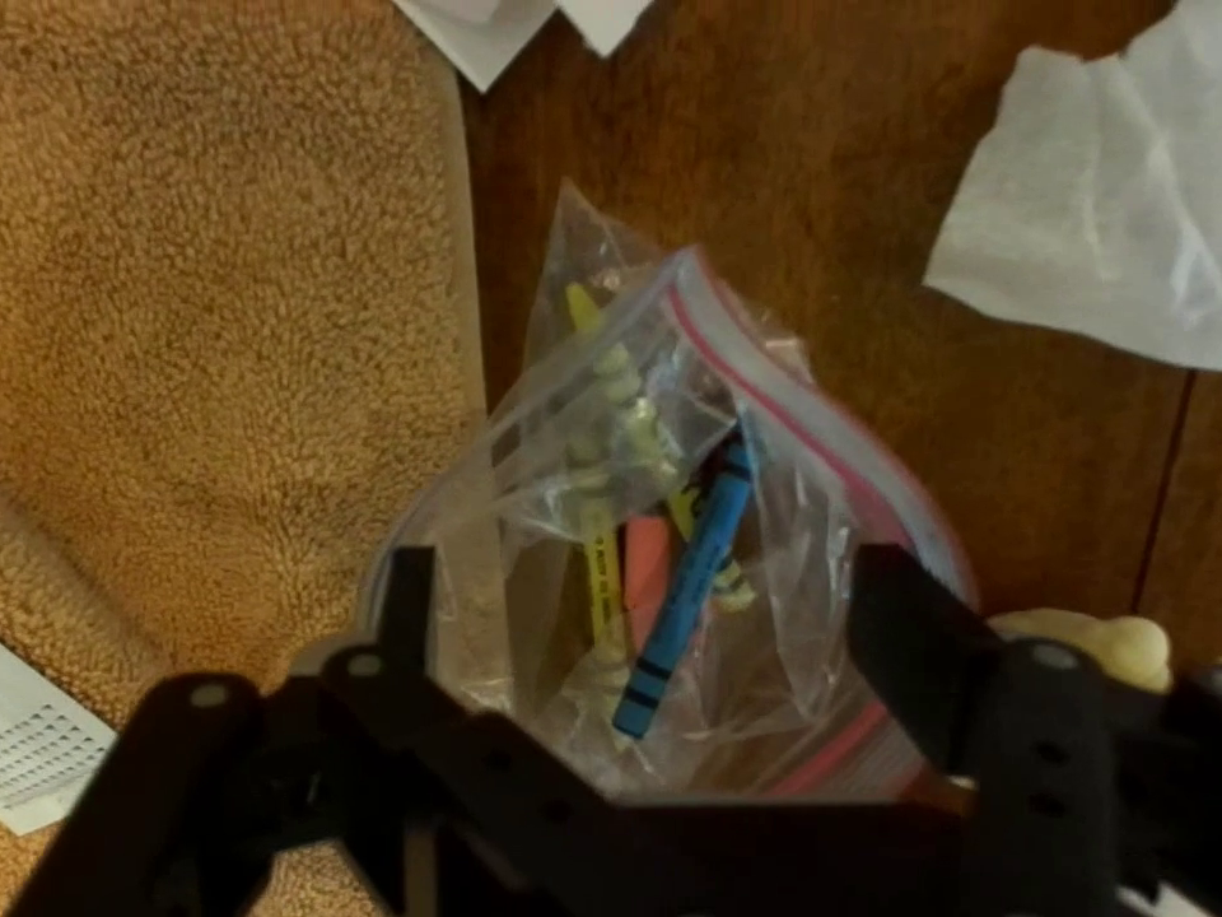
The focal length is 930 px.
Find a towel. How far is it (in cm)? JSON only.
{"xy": [66, 288], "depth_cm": 19.5}
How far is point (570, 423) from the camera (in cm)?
21.0
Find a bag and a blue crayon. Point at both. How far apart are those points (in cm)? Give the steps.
Bag: at (666, 428), depth ≈ 20.9 cm
Blue crayon: at (705, 555), depth ≈ 21.5 cm
Offset across the image ≈ 3.1 cm
Depth offset = 21.5 - 20.9 = 0.6 cm
Total distance = √(offset across the image² + depth offset²) = √(3.1² + 0.6²) = 3.2 cm
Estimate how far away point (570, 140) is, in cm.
19.3
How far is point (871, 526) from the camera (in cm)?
21.9
